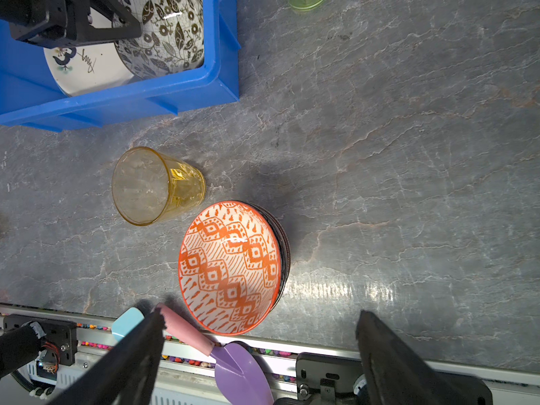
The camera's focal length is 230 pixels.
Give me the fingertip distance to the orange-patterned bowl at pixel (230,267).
Approx. 18.0 cm.
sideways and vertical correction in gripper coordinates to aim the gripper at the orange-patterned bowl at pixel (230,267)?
Left 3.2 cm / down 10.5 cm.
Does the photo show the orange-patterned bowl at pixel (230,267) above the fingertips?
Yes.
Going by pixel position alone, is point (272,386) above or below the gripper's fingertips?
Below.
